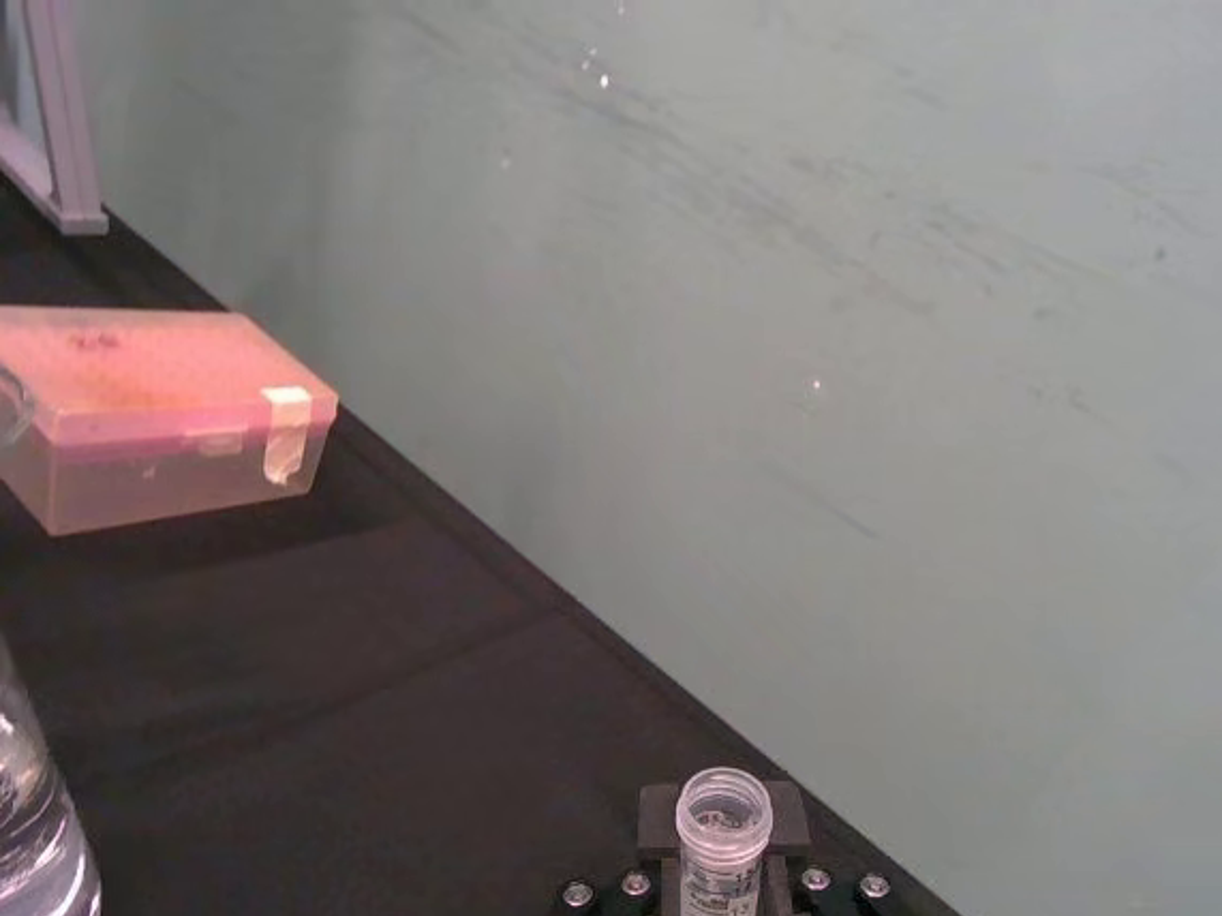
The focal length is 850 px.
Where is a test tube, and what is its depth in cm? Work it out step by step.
Location: (724, 818)
Edge pixels: (681, 875), (760, 875)
Apparent span = 760 - 681 = 79 px
Physical span ≈ 1.3 cm
Depth = focal length × physical span / apparent span = 850 × 1.3 / 79 = 14.0 cm
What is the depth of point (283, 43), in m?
0.910
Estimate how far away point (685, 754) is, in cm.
36.9
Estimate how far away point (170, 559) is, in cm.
33.5
